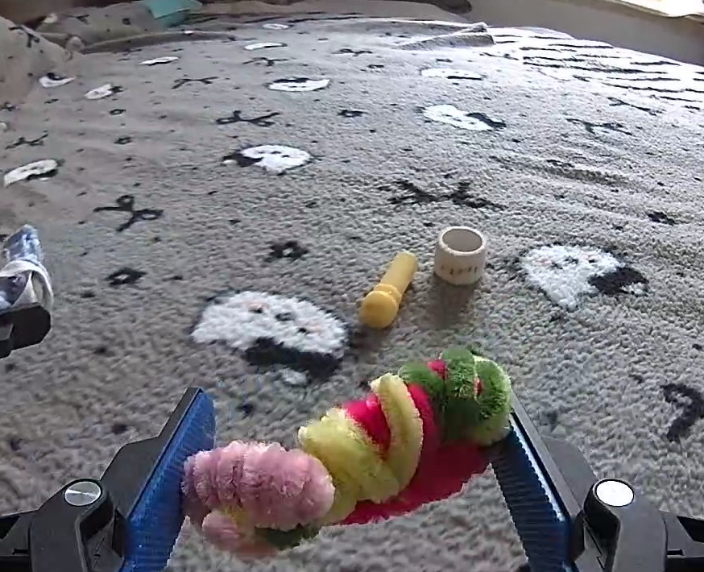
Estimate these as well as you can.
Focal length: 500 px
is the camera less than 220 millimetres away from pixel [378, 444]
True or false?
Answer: true
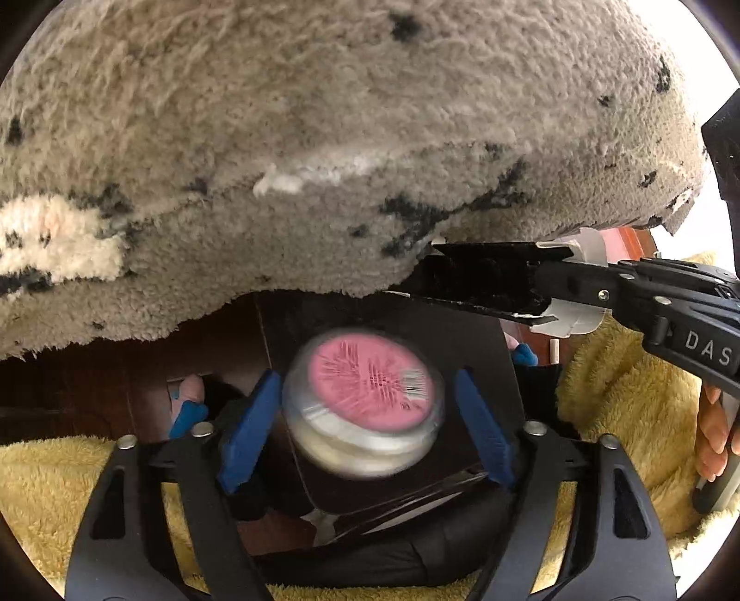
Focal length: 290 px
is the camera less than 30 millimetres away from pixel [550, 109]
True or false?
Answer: false
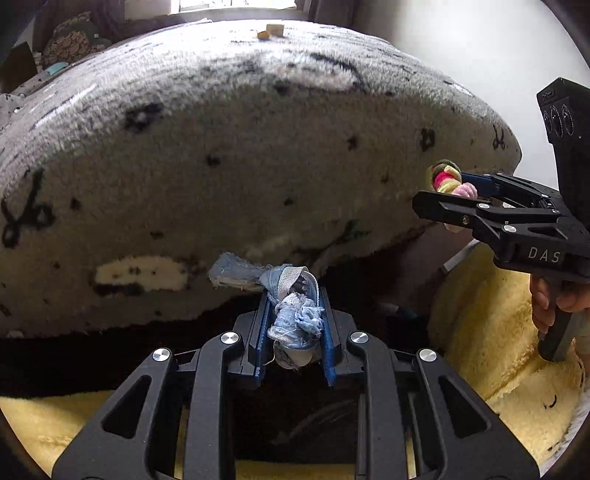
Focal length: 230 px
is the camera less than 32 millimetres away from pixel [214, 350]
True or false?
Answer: false
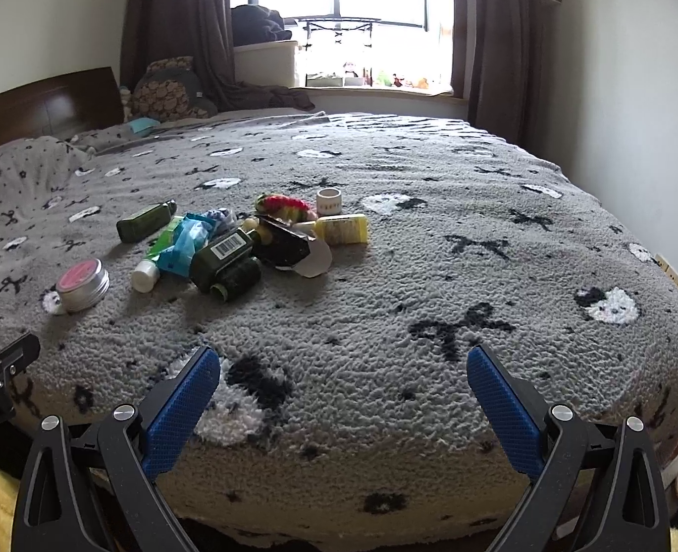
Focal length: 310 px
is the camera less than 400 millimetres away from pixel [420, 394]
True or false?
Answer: true
